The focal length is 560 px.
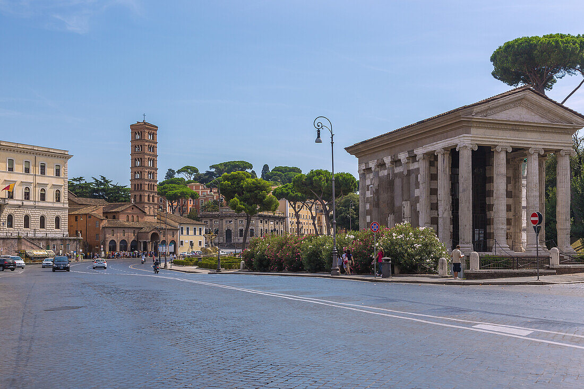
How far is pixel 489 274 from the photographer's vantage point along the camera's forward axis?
92.3ft

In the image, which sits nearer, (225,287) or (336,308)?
(336,308)

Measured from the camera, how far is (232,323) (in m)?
13.2

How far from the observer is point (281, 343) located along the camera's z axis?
10352 mm

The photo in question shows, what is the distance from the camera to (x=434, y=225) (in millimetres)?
39781

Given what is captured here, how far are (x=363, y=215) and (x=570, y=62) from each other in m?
28.5

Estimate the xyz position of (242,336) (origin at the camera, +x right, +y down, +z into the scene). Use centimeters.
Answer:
(-100, 288, 1130)

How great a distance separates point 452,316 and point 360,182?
34.9m

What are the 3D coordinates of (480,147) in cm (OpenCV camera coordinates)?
(1389, -344, 4088)

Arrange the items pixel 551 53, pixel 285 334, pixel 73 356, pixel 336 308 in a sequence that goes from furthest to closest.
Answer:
pixel 551 53 > pixel 336 308 > pixel 285 334 > pixel 73 356

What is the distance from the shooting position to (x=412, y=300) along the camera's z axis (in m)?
18.1

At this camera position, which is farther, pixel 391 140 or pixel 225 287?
pixel 391 140

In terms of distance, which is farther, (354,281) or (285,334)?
(354,281)

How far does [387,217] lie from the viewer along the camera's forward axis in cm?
4456

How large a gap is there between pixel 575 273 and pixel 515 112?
37.6 feet

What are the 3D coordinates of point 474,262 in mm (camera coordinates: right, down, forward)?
(9358, 3477, 28422)

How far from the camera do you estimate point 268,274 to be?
3997 cm

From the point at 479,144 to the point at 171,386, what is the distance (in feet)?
106

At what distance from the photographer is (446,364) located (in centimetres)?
830

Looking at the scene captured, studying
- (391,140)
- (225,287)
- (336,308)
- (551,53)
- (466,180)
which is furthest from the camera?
(551,53)

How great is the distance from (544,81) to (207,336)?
56647 mm

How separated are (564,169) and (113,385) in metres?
36.8

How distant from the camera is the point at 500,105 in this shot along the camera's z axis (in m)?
36.2
